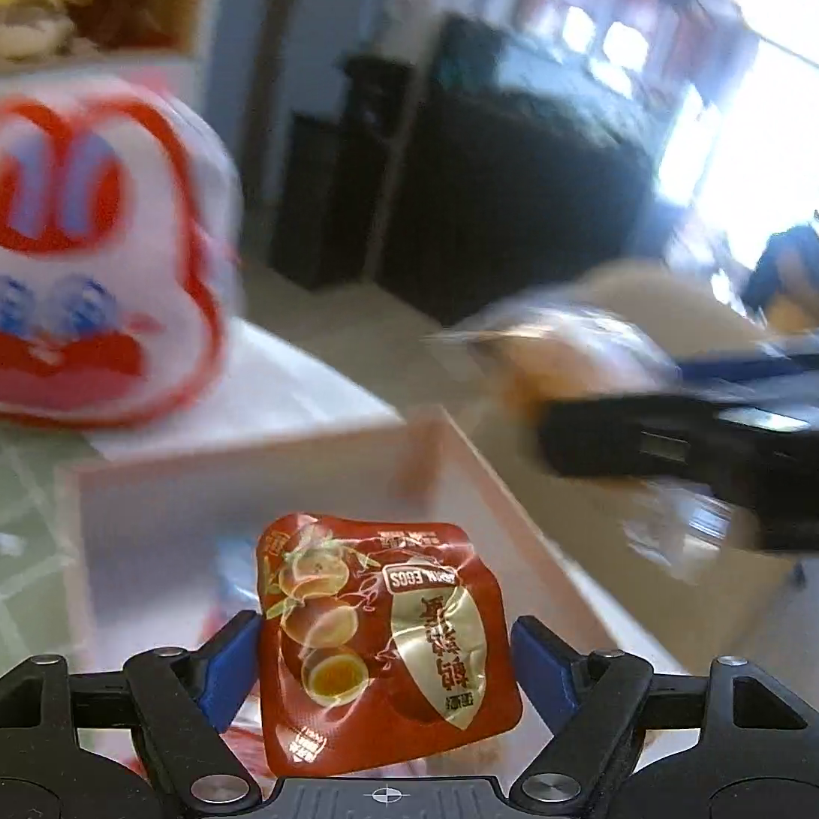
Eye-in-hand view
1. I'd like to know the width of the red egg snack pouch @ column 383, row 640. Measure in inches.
2.4 in
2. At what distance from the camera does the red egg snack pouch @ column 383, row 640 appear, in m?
0.130 m
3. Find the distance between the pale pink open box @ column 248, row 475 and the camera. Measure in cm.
26.4 cm
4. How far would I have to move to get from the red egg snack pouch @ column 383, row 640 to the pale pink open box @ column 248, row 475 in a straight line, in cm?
15.4 cm
